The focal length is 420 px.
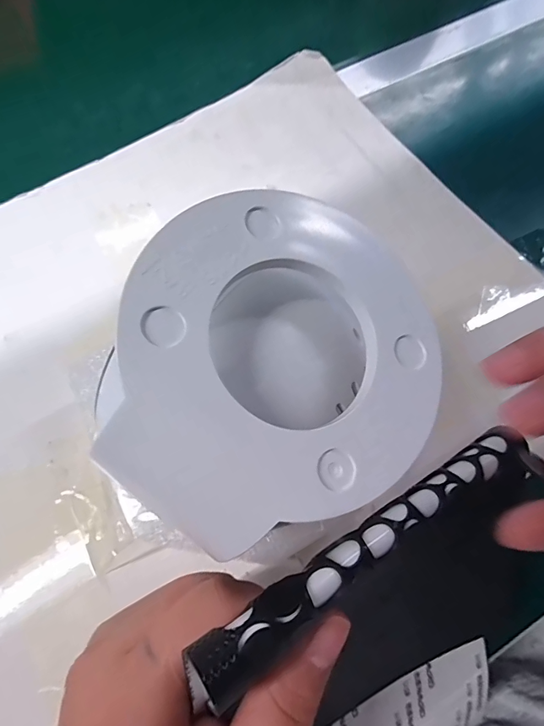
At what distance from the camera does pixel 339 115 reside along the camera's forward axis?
12.98 inches

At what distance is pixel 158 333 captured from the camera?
10.5cm

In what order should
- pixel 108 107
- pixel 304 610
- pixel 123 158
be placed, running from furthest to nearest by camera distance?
pixel 108 107, pixel 123 158, pixel 304 610

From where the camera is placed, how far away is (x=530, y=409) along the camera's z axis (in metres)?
0.111

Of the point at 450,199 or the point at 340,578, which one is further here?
the point at 450,199

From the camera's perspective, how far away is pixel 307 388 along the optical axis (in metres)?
0.131

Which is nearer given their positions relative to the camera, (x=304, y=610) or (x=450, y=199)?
(x=304, y=610)

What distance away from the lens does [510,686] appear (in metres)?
0.239

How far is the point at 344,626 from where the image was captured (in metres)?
0.121

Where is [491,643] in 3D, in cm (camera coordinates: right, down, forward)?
(10.1, 12.9, 19.2)

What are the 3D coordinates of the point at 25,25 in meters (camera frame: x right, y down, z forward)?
(-0.302, -0.413, 0.509)

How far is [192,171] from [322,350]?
244 millimetres

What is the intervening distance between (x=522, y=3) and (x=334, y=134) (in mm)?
248

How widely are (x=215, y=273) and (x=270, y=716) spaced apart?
0.391 feet

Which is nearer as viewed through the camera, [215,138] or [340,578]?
[340,578]

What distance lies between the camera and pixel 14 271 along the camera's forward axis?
284 mm

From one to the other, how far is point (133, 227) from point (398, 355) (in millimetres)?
240

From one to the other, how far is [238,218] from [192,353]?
0.139 feet

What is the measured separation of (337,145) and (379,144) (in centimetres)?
3.2

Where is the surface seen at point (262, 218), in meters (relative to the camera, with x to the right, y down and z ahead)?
(-0.003, -0.042, 0.122)

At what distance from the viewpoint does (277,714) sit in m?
0.111

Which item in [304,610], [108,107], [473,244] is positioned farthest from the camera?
[108,107]

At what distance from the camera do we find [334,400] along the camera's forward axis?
0.132 meters
